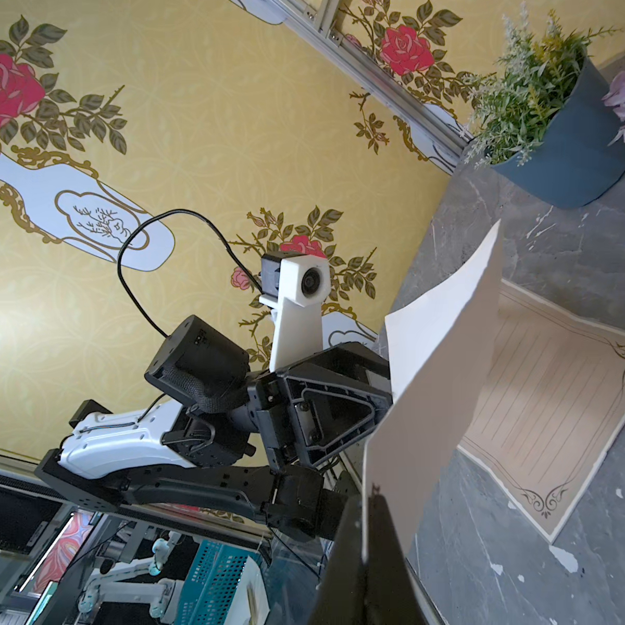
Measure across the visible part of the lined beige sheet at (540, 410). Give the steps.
Physical size ≈ 18.3 cm
Edge pixels: (507, 491), (579, 318)
Size in pixels = √((579 − 507)² + (491 − 318)²) = 187 px
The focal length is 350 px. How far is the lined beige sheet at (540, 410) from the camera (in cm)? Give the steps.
Depth = focal length × physical size / size in pixels = 350 × 18.3 / 187 = 34.3 cm
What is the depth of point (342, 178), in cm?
80.7
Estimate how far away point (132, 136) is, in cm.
65.9
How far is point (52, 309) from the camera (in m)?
0.651
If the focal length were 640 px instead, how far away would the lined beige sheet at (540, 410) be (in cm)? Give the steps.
Depth = focal length × physical size / size in pixels = 640 × 18.3 / 187 = 62.6 cm
